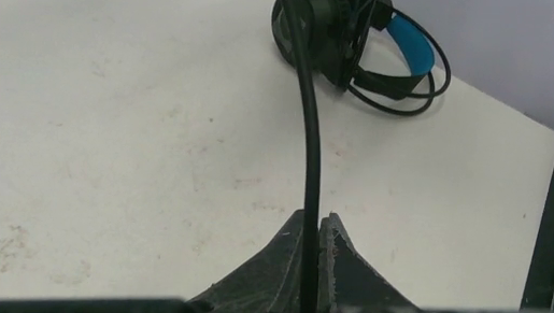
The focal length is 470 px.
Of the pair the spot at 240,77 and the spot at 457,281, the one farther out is the spot at 240,77.
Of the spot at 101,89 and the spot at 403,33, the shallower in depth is the spot at 101,89.
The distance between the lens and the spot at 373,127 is 51.5 centimetres.
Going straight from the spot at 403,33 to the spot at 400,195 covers 25.6 centimetres.
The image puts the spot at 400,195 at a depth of 45.2 centimetres.
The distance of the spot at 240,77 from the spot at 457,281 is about 31.2 centimetres.
